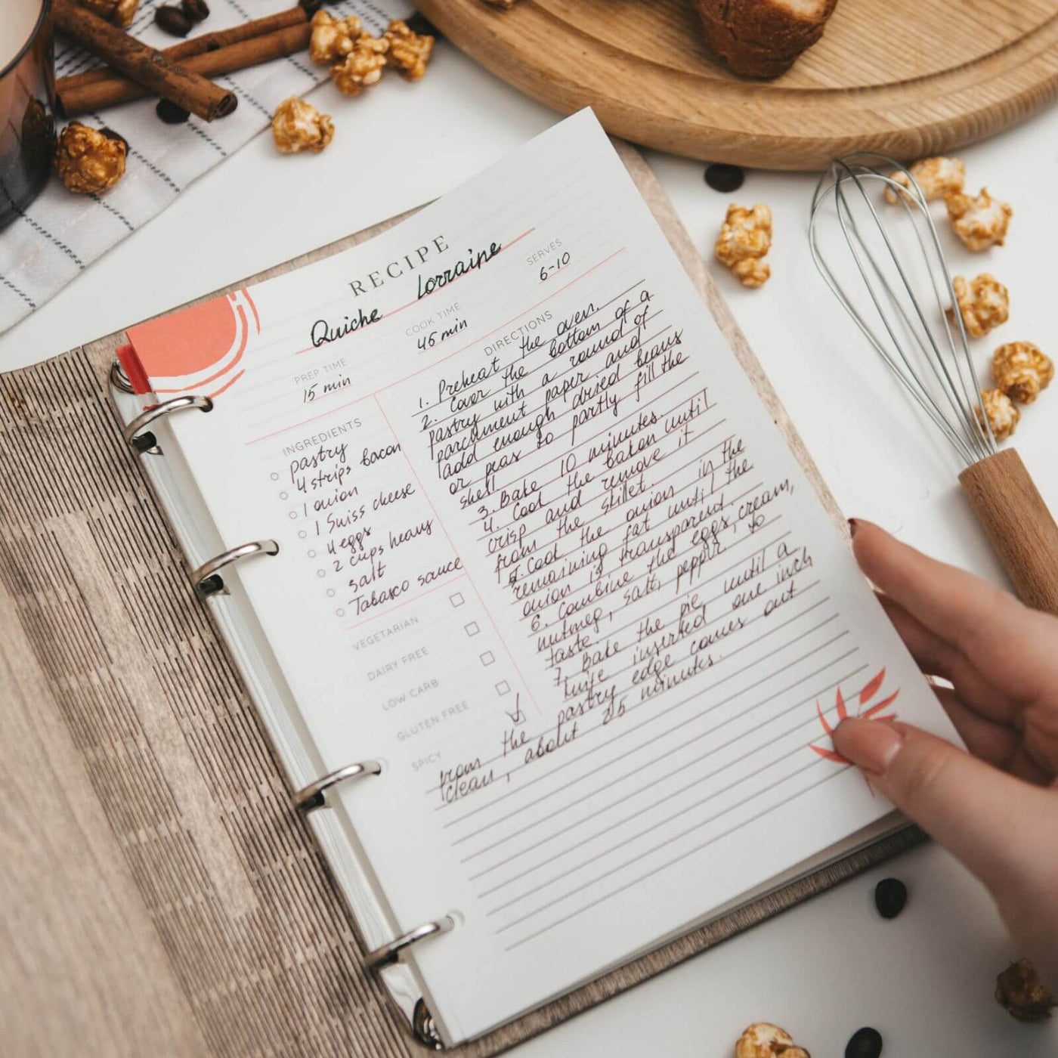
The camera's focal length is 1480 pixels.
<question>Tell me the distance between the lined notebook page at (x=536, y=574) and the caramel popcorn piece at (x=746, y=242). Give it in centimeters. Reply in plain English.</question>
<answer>As the crow flies, the lined notebook page at (x=536, y=574) to the caramel popcorn piece at (x=746, y=242) is 12.6 centimetres.</answer>
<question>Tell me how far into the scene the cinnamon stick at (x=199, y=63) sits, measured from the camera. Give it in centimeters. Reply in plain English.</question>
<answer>In camera coordinates, the cinnamon stick at (x=199, y=63) has a depth of 45.0 centimetres.</answer>
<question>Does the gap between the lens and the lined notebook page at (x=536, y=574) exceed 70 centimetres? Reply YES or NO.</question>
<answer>NO.</answer>
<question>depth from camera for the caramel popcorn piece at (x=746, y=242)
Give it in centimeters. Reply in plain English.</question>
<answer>The depth of the caramel popcorn piece at (x=746, y=242) is 44.1 centimetres.</answer>
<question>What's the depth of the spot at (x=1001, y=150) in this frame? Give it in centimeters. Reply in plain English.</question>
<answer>From the lens, the spot at (x=1001, y=150) is about 46.4 centimetres away.</answer>
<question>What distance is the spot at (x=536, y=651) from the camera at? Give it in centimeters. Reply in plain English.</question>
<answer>The spot at (x=536, y=651) appears at a camera distance of 38.7 centimetres.</answer>
